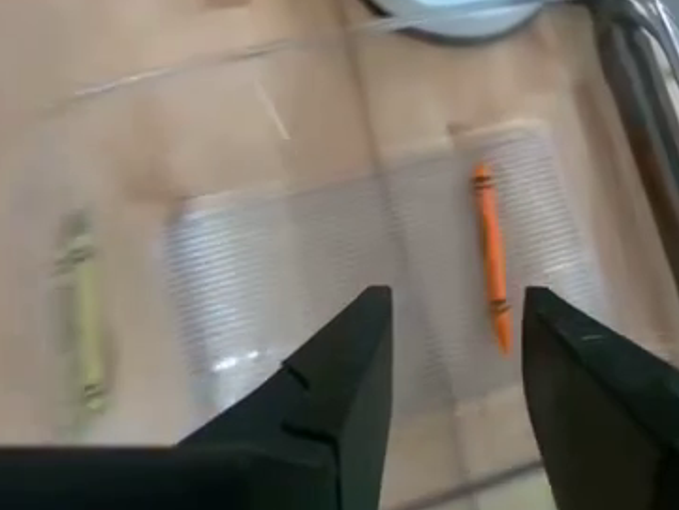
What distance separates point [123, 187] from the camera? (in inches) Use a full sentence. The distance between the lens and point [123, 187] is 12.0 inches.
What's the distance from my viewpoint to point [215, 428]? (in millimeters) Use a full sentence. From where the picture was taken, point [215, 428] is about 64 millimeters away.
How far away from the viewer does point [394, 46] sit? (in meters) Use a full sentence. In this image, the depth of point [394, 46] is roughly 0.323 meters.
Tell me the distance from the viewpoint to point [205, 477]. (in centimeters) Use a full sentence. Seen from the camera, point [205, 477] lies at a depth of 3.6 centimeters.
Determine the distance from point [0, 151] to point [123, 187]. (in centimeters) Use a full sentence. As the crow flies, point [0, 151] to point [123, 187] is 6.0 centimeters.
